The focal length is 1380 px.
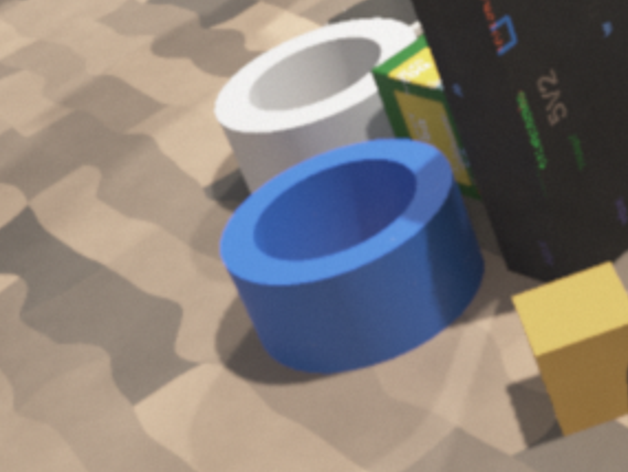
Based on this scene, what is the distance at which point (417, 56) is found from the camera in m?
0.660

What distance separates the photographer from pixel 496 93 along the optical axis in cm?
52.8

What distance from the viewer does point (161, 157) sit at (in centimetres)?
82.7

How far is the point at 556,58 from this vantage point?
53.1cm

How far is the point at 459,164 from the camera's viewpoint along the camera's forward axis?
25.60 inches

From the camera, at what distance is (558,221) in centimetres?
55.1

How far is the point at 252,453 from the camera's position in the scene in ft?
1.840

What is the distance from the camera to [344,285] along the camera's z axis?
55.9 cm

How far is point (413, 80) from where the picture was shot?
640 millimetres
